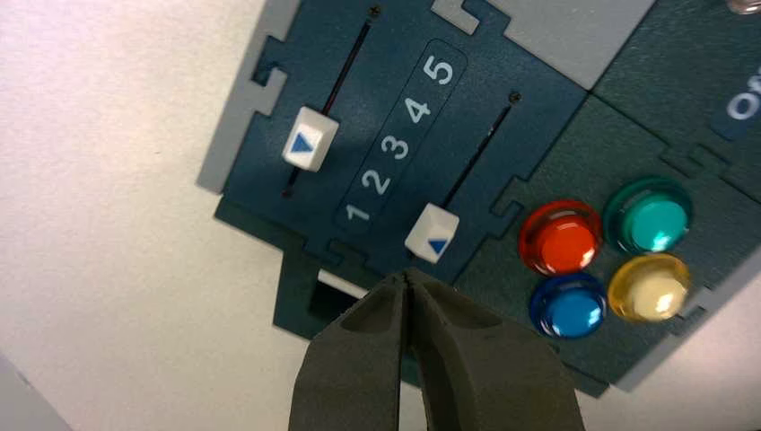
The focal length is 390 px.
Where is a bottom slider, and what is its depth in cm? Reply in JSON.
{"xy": [432, 231], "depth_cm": 14.1}
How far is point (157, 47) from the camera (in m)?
0.212
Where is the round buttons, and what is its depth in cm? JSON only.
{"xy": [561, 239], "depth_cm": 14.9}
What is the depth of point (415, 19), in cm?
12.7
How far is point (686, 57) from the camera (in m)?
0.131
